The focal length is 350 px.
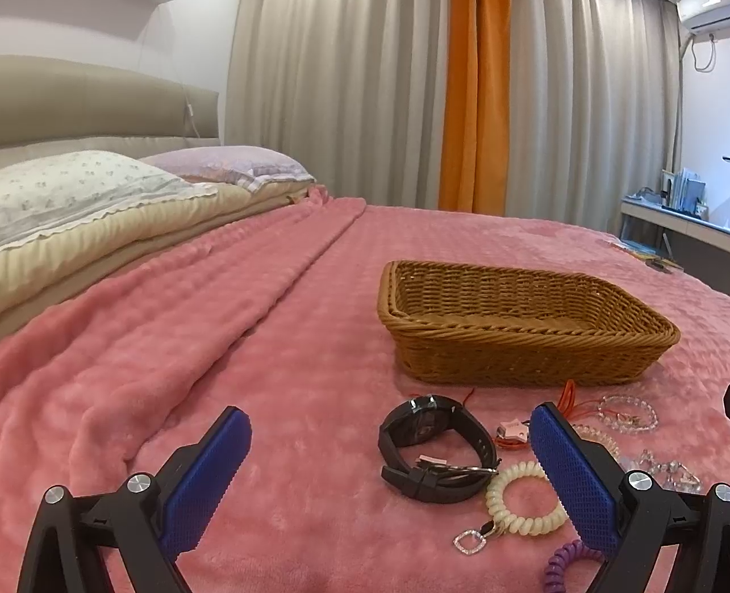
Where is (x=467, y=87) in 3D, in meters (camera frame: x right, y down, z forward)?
(0.578, -1.238, 1.731)

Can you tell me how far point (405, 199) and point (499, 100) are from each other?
861 mm

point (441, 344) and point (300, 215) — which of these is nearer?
point (441, 344)

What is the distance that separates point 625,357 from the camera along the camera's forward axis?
0.779ft

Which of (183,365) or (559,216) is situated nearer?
(183,365)

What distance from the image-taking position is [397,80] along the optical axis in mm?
1782

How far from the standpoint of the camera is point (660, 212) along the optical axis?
139.2cm

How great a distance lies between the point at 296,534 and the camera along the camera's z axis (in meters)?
0.142

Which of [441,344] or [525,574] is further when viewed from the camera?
[441,344]

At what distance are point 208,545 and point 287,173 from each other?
1203 mm

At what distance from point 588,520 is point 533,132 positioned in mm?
2247

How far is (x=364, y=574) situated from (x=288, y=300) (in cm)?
34.5

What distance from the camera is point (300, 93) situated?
6.116 ft

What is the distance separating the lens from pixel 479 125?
1.823 meters

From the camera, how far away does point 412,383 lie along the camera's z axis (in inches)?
10.79

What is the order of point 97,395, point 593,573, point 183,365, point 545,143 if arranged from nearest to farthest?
point 593,573, point 97,395, point 183,365, point 545,143

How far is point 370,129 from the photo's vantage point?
1903 mm

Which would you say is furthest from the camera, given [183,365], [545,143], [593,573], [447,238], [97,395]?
[545,143]

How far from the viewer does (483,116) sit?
1798 millimetres

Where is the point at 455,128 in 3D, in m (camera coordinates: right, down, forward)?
(0.514, -0.994, 1.844)

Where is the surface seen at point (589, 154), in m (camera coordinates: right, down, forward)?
(1.412, -0.933, 1.771)

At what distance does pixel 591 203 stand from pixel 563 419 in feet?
7.736

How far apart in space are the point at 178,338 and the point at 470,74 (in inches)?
82.28
